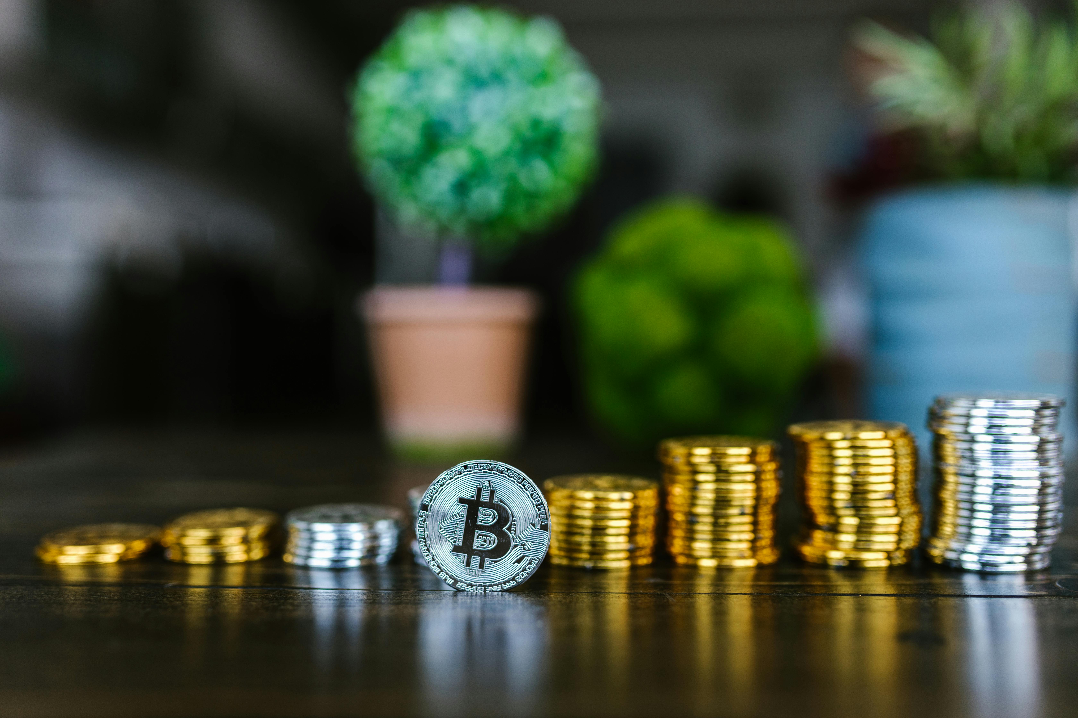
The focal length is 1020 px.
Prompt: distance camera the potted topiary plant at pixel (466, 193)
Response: 47.1 cm

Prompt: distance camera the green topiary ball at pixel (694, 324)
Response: 46.9 cm

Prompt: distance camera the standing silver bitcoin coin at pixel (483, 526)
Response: 29.6 cm

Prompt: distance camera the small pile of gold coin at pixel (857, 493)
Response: 30.8 cm

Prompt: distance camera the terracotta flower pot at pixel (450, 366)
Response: 49.3 cm

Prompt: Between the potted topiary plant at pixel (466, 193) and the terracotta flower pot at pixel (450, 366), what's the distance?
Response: 8.4 cm

